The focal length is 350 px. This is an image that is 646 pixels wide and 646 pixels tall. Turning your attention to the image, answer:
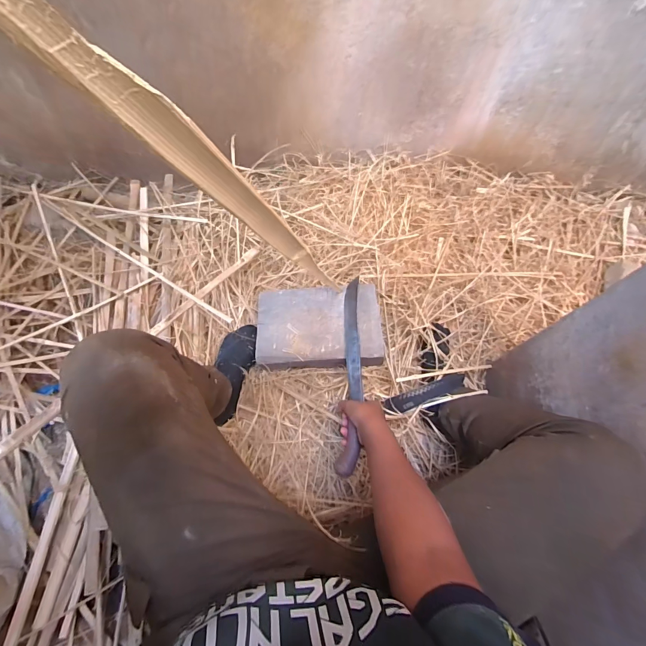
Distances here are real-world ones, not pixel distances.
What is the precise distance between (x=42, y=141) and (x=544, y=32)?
1.361m

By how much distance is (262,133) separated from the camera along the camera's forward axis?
954 mm

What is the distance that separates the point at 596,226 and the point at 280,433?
1.064 metres

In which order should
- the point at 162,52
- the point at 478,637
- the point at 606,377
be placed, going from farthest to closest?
1. the point at 162,52
2. the point at 606,377
3. the point at 478,637

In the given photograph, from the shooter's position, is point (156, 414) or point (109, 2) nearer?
point (156, 414)

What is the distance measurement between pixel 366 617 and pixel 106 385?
325 millimetres

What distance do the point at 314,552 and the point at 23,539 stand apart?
2.111ft

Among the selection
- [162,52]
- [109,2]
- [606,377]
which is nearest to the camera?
[606,377]

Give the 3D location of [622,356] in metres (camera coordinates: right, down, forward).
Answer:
(0.412, 0.046, 0.480)

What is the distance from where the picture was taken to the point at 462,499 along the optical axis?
17.12 inches

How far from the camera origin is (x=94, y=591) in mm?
622

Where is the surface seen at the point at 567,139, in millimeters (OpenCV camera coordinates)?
(646, -487, 924)

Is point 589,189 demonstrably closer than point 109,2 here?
No

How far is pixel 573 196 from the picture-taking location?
1.052 meters

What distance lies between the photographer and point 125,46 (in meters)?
0.800

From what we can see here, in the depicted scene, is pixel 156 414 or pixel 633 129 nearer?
pixel 156 414

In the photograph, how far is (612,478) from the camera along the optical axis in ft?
1.254

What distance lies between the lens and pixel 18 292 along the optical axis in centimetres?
87.6

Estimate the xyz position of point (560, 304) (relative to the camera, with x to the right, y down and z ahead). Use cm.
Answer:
(62.8, -4.8, 92.5)

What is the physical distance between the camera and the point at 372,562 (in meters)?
0.417

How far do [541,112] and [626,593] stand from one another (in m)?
0.969

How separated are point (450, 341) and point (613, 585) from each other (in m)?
0.539

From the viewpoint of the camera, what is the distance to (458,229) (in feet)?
2.979
